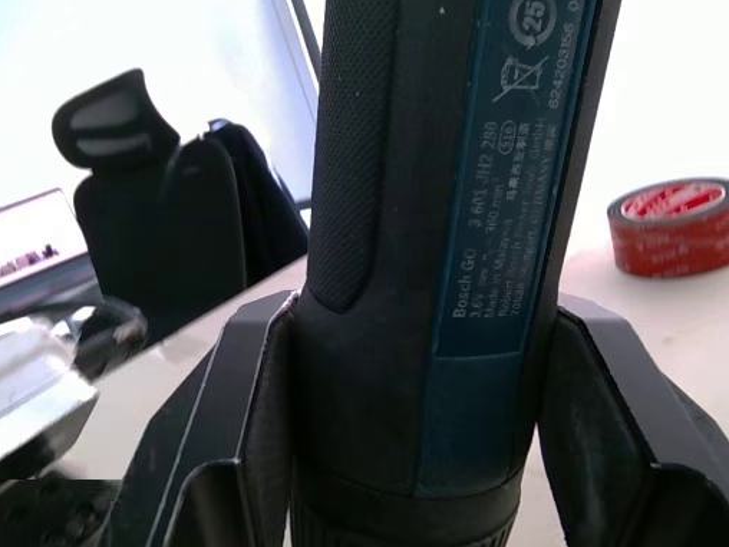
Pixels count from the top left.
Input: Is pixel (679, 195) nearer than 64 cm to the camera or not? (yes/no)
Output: yes
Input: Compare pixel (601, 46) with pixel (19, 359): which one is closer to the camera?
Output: pixel (601, 46)
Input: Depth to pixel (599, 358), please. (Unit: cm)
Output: 6.8 cm
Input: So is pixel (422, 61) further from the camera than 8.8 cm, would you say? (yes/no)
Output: no
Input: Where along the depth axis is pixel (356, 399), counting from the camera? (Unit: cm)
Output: 7.4 cm
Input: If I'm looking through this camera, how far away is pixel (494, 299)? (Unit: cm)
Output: 6.9 cm
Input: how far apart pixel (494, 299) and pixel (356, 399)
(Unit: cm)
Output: 2.2 cm
